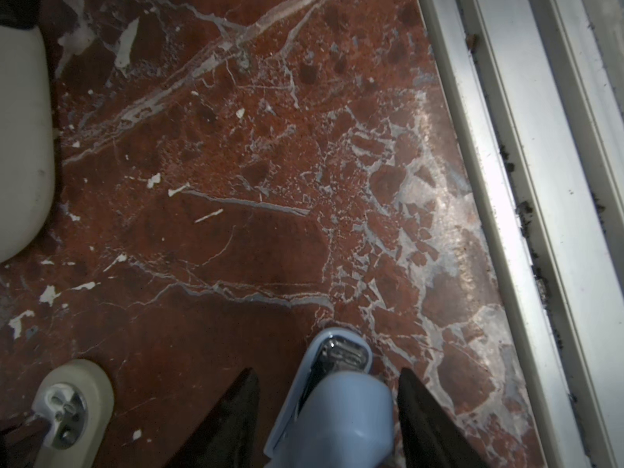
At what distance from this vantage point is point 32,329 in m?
0.15

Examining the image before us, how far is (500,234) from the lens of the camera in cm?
10.8

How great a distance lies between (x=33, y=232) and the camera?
0.14 meters

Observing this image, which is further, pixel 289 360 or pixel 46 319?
pixel 46 319

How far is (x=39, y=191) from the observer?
137 mm

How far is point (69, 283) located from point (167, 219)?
0.210 feet

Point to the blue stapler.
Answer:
[343,413]

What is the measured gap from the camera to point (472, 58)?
0.12 metres

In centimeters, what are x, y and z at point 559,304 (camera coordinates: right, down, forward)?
(10.2, 2.7, 10.2)

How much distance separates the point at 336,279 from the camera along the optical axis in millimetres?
120

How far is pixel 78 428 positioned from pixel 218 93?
0.539ft

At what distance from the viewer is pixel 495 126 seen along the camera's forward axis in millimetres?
112

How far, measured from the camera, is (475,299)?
108 mm

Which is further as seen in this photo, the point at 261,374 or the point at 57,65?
the point at 57,65

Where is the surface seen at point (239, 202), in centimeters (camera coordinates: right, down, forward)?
(-3.5, -1.4, 13.1)

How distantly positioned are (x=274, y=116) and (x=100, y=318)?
131mm

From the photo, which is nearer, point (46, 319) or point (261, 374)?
point (261, 374)

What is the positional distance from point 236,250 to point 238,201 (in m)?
0.02
